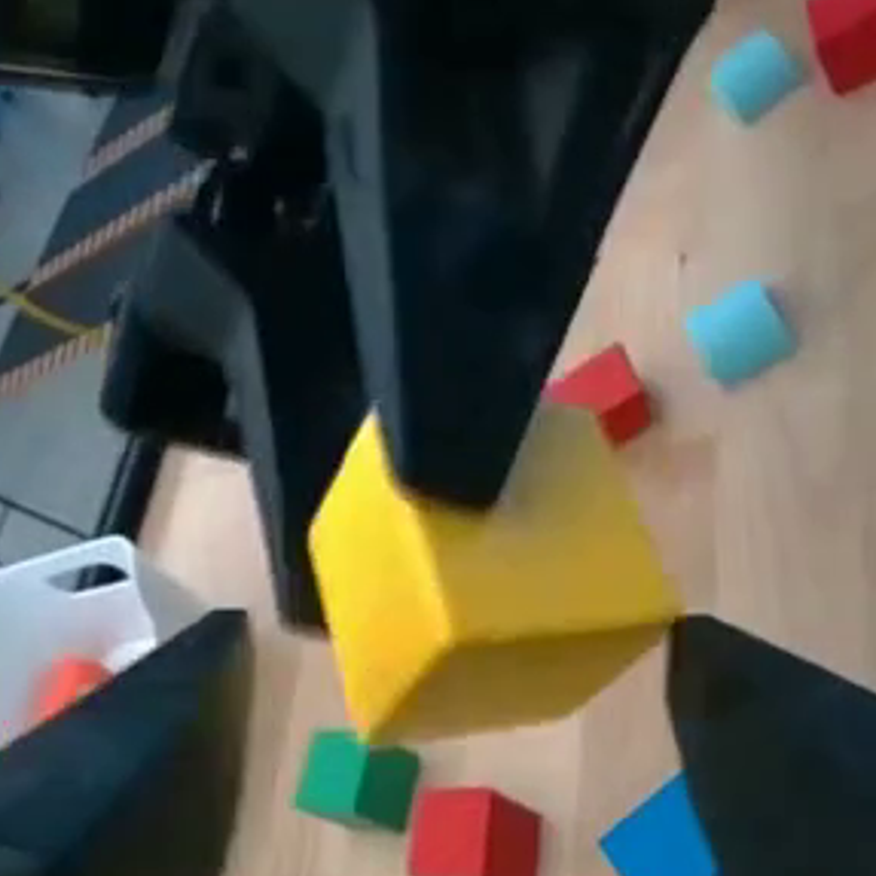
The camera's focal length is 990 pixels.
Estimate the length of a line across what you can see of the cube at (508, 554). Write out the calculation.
Physical size ≈ 3.9 cm
Edges: (323, 601), (643, 521)
Size in pixels = √((643 - 323)² + (601 - 521)²) = 330 px
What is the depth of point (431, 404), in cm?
10.6
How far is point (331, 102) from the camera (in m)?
0.12
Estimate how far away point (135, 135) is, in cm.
360.6
